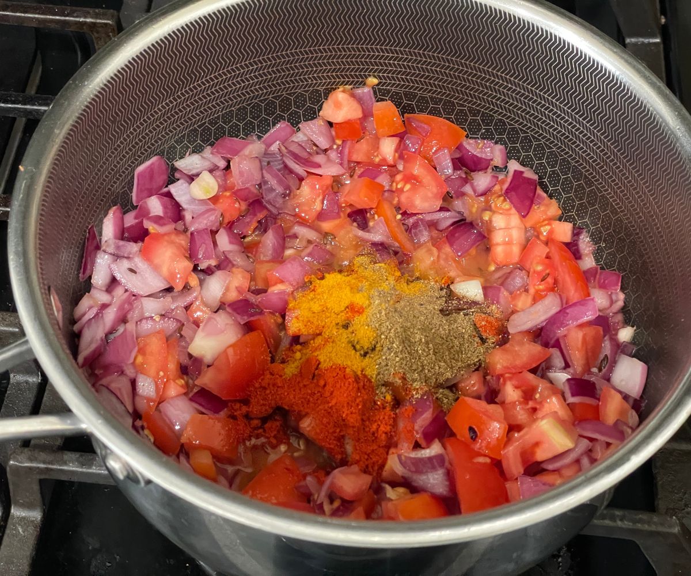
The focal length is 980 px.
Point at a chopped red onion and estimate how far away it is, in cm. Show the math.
Position in the image: (568, 320)
Endpoints: (540, 340), (594, 302)
Apparent size = √((594 − 540)² + (340 − 302)²) = 66 px
Real size ≈ 2.2 cm
Depth = focal length × real size / apparent size = 980 × 2.2 / 66 = 32.7 cm
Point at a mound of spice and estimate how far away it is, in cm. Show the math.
Position in the image: (369, 355)
Endpoints: (251, 416), (469, 302)
Apparent size = √((469 − 251)² + (416 − 302)²) = 246 px
Real size ≈ 8.0 cm
Depth = focal length × real size / apparent size = 980 × 8.0 / 246 = 31.9 cm
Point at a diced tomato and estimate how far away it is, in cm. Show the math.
Position in the image: (152, 361)
Endpoints: (151, 334), (152, 410)
Apparent size = √((152 − 151)² + (410 − 334)²) = 76 px
Real size ≈ 2.5 cm
Depth = focal length × real size / apparent size = 980 × 2.5 / 76 = 32.2 cm
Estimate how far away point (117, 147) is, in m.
0.330
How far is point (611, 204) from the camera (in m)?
0.351
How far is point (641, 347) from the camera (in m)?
0.335
